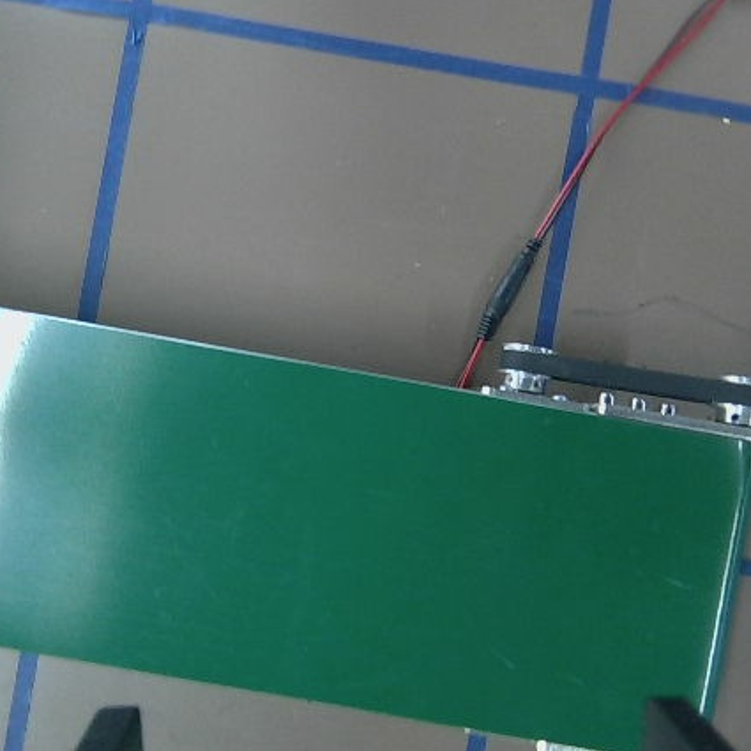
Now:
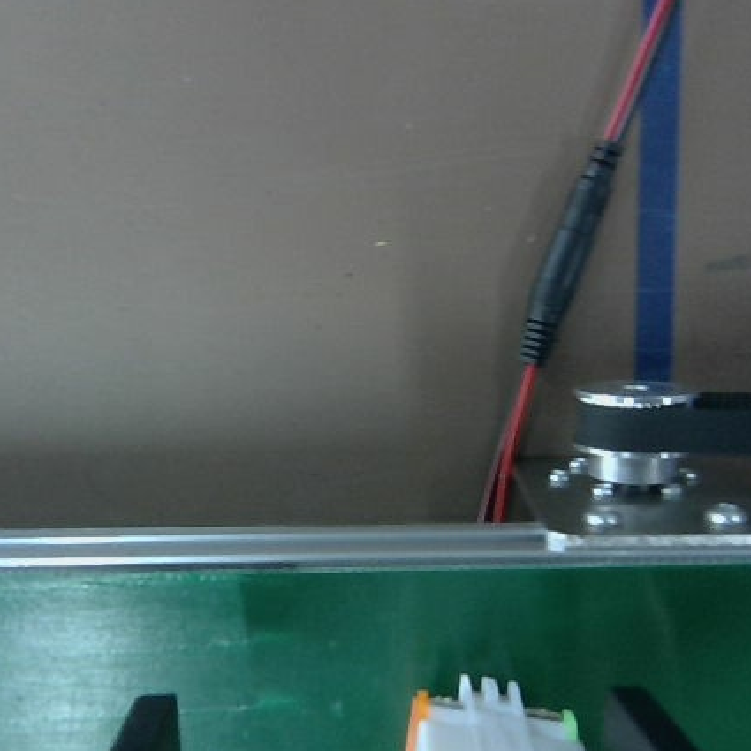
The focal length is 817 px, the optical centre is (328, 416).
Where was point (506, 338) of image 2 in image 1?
[470, 325]
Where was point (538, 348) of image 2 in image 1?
[486, 331]
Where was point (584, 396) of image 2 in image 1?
[507, 346]
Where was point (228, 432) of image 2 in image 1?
[318, 344]
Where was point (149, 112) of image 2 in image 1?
[315, 174]
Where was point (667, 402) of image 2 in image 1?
[542, 350]
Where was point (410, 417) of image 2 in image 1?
[414, 356]
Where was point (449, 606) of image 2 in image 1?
[432, 410]
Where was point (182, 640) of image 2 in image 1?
[307, 405]
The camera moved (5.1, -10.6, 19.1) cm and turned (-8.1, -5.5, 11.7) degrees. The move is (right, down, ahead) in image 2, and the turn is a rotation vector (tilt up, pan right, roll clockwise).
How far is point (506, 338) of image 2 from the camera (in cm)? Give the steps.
Match in image 1: (470, 325)
Lens distortion: small
Corrected for the turn = (470, 325) rotated by (8.1, 5.5, -11.7) degrees = (523, 166)
Shift in y = 166 - 338 = -172 px
Pixels from centre = 166 - 416 = -250 px
Depth = (focal length * move down - pixels from centre * move ahead) / shift = (817 * (-10.6) - (-250) * 19.1) / (-172) = (-8660.2 - (-4775)) / (-172) = -3885.2 / (-172) = 22.6 cm
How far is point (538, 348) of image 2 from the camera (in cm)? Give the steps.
Match in image 1: (486, 331)
Lens distortion: small
Corrected for the turn = (486, 331) rotated by (8.1, 5.5, -11.7) degrees = (541, 169)
Shift in y = 169 - 348 = -179 px
Pixels from centre = 169 - 416 = -247 px
Depth = (focal length * move down - pixels from centre * move ahead) / shift = (817 * (-10.6) - (-247) * 19.1) / (-179) = (-8660.2 - (-4717.7)) / (-179) = -3942.5 / (-179) = 22.0 cm
